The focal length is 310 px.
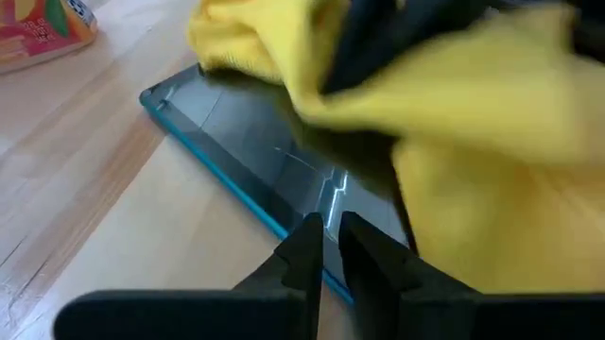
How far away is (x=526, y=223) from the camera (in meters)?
0.098

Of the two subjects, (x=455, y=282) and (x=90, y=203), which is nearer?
(x=455, y=282)

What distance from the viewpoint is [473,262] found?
0.098 m

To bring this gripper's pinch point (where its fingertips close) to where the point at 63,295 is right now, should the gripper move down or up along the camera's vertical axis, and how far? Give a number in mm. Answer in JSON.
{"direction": "down", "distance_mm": 29}

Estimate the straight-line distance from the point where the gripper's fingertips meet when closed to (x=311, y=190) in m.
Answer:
0.023

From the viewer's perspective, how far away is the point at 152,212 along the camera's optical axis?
0.443ft

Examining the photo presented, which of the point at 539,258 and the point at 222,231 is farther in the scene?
the point at 222,231

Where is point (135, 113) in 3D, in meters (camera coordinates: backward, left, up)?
(-0.191, 0.106, 0.037)

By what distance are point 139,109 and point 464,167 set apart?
0.613ft

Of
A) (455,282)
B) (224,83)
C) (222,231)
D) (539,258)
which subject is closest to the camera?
(455,282)

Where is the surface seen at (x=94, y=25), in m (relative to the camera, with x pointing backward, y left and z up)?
(-0.265, 0.185, 0.129)

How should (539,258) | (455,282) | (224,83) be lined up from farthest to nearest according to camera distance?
(224,83)
(539,258)
(455,282)

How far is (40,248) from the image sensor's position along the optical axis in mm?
134

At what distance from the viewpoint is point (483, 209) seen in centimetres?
10.1

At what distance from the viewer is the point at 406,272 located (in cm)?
6.4

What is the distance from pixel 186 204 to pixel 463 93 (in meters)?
0.117

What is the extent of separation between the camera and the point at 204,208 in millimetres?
133

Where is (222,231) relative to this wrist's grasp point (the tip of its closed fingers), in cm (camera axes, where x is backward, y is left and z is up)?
(-1.4, 4.4, -0.5)

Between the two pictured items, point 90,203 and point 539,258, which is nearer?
point 539,258

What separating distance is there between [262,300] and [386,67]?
10.3 centimetres

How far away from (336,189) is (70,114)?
7.36 inches

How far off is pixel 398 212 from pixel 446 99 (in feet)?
0.145

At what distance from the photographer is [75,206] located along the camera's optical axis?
0.147 meters

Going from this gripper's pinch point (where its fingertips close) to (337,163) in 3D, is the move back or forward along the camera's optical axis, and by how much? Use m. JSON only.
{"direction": "forward", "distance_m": 0.026}

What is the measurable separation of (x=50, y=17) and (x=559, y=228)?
34.5 cm

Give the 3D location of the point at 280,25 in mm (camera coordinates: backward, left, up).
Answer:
(-132, 11, 64)

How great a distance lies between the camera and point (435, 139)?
0.107 m
